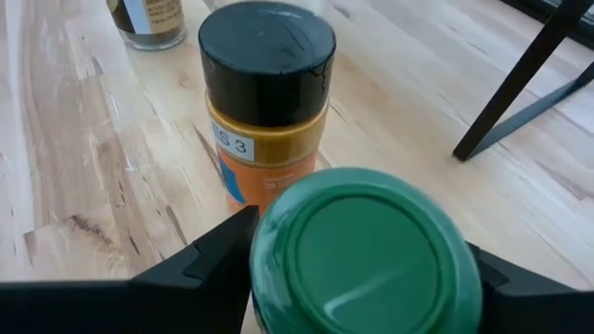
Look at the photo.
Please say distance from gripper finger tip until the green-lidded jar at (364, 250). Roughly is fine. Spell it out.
two inches
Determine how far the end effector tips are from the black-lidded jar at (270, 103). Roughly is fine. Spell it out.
two inches
